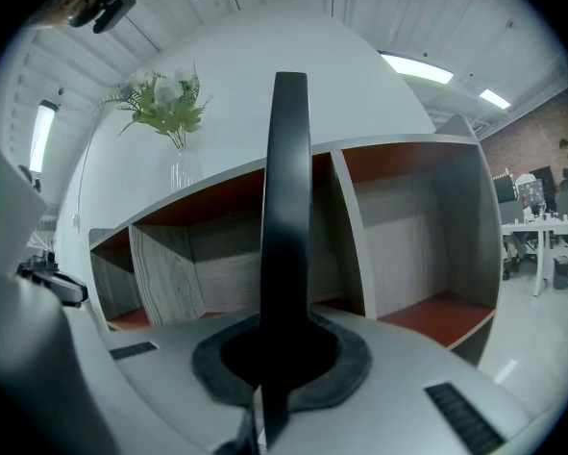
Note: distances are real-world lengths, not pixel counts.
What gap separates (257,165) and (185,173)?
168 mm

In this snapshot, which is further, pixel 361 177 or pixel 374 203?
pixel 374 203

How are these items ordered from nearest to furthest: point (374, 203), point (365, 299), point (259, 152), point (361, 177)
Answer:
point (365, 299) < point (361, 177) < point (374, 203) < point (259, 152)

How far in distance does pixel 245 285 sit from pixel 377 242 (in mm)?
270

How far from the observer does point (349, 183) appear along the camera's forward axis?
0.126 m

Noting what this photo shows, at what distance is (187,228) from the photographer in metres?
0.299

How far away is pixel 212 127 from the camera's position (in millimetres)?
307

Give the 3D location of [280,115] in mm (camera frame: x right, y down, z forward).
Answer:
(-2, -62, 69)

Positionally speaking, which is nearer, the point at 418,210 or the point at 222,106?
the point at 418,210

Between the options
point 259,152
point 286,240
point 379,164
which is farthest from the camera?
point 259,152

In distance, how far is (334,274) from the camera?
0.841 ft

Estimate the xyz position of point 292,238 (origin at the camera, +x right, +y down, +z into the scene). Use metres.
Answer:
(0.004, 0.005, 0.065)

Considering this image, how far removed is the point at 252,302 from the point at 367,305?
22.6 centimetres

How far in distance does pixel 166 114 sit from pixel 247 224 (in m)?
0.274

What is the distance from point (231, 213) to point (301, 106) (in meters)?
0.249

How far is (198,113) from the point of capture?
24.9cm

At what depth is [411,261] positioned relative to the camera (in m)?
0.235

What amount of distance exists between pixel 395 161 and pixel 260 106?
0.319m

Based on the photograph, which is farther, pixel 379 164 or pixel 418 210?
pixel 418 210

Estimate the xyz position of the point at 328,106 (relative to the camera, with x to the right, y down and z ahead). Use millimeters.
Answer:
(101, -277, 268)

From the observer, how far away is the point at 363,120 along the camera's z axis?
0.837 feet

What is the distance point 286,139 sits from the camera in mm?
68

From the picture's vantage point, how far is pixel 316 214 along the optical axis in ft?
0.868
